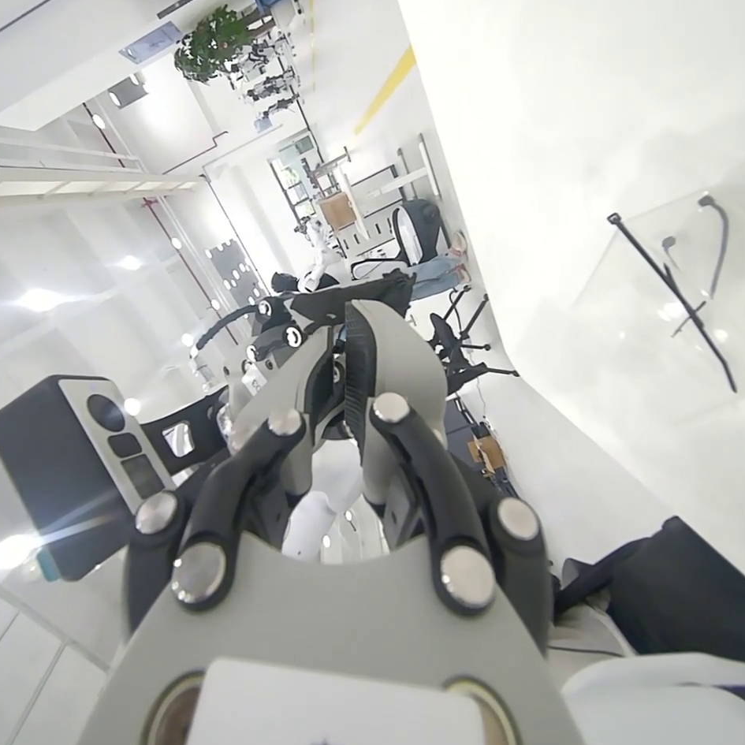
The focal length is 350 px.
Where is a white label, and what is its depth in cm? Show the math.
Position in the image: (259, 714)
Edges: (195, 713), (478, 713)
Size in pixels = 478 - 195 = 283 px
True size ≈ 3.7 cm
Depth = focal length × true size / size in pixels = 350 × 3.7 / 283 = 4.6 cm
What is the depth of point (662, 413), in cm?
26.8
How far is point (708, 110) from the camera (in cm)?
15.8
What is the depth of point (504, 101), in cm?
30.2
